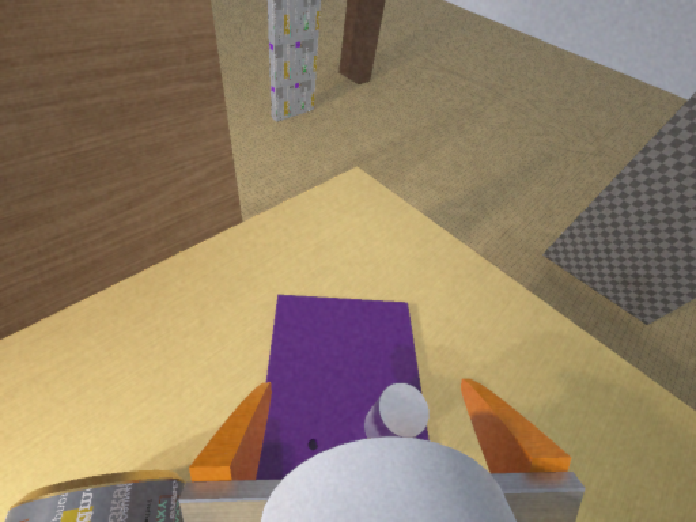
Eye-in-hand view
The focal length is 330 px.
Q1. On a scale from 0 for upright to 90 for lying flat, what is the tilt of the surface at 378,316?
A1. around 90°

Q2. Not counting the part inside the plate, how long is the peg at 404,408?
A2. around 1.7 inches

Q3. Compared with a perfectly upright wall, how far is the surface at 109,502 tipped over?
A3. around 66°

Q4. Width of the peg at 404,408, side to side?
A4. around 1.1 inches

